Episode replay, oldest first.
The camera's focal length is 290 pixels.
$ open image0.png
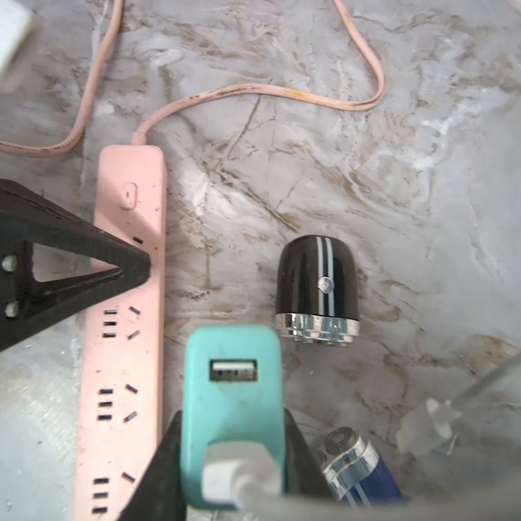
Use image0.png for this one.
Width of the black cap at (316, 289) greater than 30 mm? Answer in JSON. {"result": true}
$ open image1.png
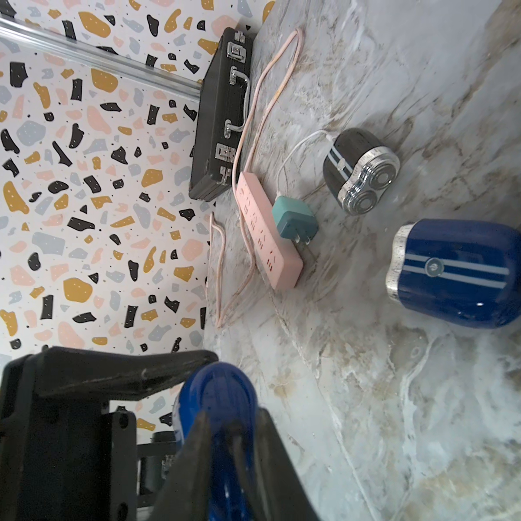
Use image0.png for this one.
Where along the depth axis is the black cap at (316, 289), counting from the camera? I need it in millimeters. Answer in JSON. {"result_mm": 192}
